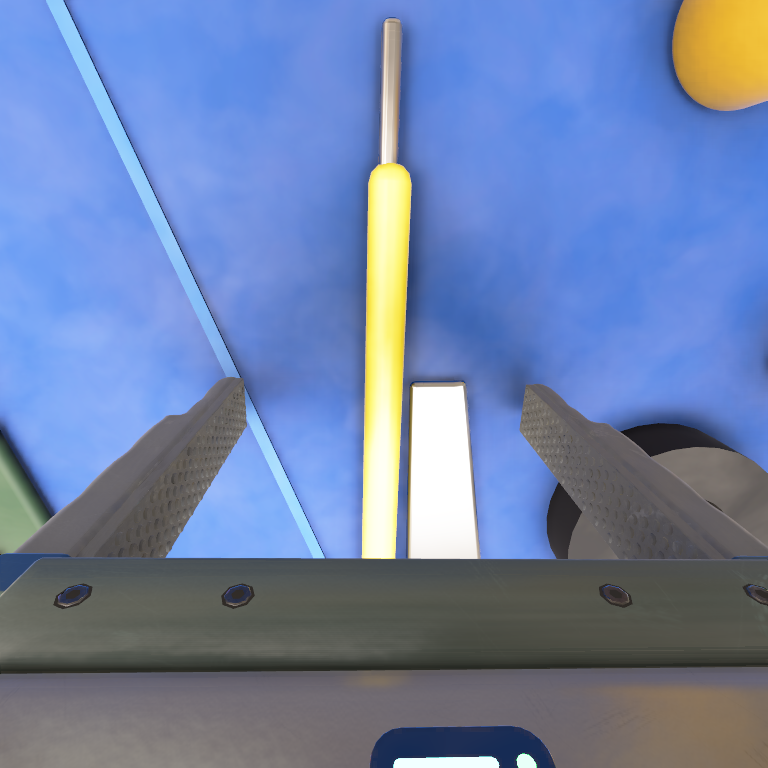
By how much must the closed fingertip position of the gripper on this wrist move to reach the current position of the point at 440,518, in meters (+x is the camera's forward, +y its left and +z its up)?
(0.033, -0.030, -0.063)

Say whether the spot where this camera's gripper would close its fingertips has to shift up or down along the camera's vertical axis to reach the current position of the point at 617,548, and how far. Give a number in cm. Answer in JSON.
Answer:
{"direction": "down", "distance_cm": 3.9}

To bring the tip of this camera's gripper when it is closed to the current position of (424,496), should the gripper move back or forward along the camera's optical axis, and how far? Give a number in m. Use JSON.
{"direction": "forward", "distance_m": 0.029}

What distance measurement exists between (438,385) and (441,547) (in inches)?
3.74

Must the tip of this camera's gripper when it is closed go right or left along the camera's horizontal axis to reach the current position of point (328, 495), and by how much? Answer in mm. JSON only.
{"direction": "left", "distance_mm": 31}

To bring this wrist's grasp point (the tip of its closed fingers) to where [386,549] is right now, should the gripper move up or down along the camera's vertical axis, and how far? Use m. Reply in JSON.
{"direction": "down", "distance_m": 0.076}

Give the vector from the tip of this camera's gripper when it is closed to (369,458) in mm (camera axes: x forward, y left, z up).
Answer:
(9, 8, -26)

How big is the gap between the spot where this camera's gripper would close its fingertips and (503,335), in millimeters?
67

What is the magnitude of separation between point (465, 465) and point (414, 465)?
2.7 centimetres

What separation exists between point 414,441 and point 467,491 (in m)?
0.042

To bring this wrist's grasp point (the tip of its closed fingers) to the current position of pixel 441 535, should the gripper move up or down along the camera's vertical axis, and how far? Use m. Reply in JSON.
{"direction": "down", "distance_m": 0.074}

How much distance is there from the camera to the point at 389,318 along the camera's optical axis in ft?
0.638

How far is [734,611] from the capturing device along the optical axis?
0.068m

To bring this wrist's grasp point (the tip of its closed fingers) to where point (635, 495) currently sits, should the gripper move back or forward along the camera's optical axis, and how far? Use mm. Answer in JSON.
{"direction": "back", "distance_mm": 85}

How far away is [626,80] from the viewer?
18.4 centimetres

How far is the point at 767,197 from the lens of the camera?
0.661 feet

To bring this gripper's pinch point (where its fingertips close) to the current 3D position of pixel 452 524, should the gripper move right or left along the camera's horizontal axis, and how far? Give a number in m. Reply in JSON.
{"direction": "right", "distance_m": 0.036}

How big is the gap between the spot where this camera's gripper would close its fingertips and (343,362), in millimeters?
31

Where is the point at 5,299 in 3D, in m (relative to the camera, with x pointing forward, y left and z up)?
(0.202, 0.171, 0.038)

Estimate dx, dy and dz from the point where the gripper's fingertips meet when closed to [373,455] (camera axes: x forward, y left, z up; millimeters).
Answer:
(7, 6, -25)
